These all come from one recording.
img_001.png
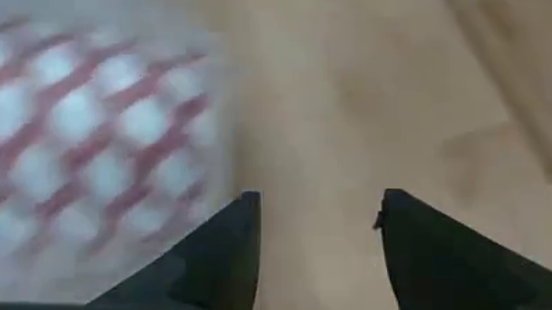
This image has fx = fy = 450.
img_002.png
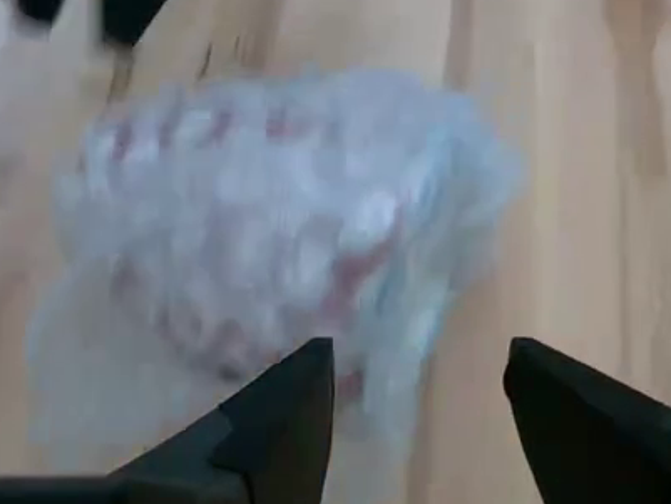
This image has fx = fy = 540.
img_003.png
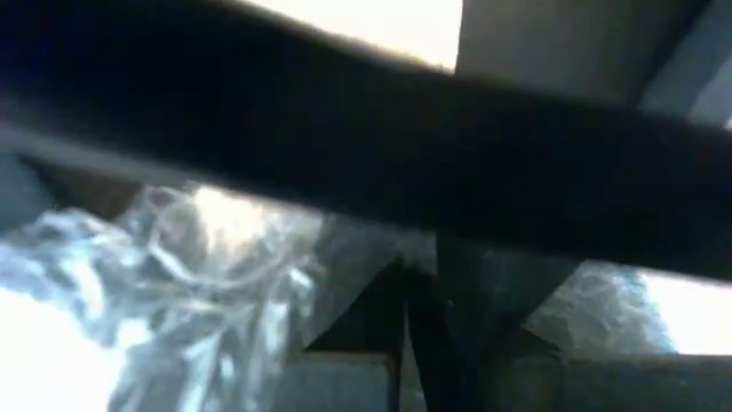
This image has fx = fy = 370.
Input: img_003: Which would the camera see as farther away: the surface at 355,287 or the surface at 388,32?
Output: The surface at 388,32.
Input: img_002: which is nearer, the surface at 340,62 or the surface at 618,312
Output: The surface at 618,312.
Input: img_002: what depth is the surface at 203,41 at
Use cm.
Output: 29.7 cm.
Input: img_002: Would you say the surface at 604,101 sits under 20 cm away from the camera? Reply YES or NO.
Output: NO.
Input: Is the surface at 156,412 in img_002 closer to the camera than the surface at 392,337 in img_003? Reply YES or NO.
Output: NO.
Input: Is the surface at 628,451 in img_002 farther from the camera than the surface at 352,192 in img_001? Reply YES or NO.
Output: NO.
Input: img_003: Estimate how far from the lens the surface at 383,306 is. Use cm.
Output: 7.3 cm.
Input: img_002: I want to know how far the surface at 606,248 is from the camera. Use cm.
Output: 22.1 cm.
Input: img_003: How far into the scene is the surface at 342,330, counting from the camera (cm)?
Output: 6.3 cm.
